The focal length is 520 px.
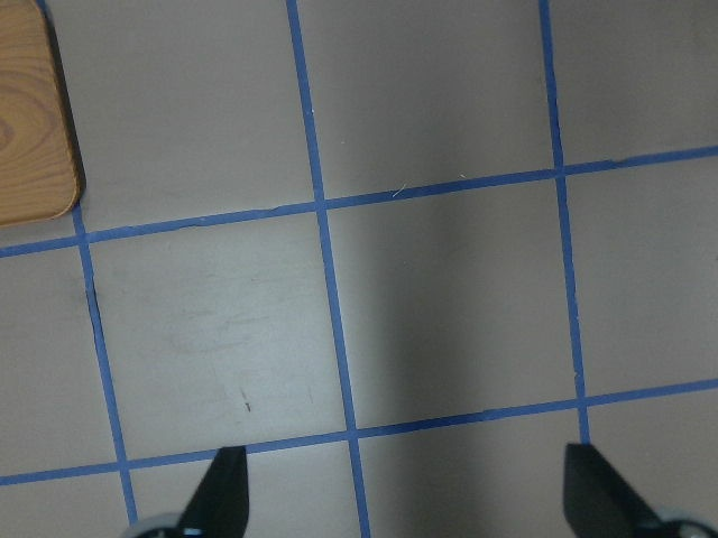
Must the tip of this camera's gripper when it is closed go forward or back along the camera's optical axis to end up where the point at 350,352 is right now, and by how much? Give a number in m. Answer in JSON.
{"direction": "forward", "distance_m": 0.372}

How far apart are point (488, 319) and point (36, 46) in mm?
520

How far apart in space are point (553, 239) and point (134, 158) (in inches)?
16.78

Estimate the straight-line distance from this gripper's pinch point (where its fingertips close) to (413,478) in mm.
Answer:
420

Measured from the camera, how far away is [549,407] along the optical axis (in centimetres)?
54.0

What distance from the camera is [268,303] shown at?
20.75 inches

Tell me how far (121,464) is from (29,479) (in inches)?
3.92

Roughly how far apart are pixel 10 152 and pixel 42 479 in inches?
13.28

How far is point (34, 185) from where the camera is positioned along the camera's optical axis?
1.674 feet

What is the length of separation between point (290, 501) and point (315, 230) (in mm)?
287

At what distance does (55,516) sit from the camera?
0.545 meters

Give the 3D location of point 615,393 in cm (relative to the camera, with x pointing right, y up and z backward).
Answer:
(26.2, -13.1, -53.9)

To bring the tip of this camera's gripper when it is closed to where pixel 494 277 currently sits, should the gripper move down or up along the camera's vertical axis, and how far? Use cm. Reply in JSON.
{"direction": "up", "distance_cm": 4.9}

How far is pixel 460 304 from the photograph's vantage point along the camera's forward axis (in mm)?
529

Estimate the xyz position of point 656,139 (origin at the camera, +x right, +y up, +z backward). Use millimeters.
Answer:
(292, 128, -516)

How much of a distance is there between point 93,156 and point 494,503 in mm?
544

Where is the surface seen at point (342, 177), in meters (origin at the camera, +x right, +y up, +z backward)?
(-0.021, 0.090, -0.517)

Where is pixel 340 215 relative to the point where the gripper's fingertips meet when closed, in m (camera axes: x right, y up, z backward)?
(-0.035, 0.111, -0.359)

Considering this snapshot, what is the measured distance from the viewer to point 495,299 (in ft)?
1.735

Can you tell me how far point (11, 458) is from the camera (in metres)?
0.539

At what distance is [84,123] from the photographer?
50.9 cm

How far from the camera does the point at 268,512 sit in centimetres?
54.7
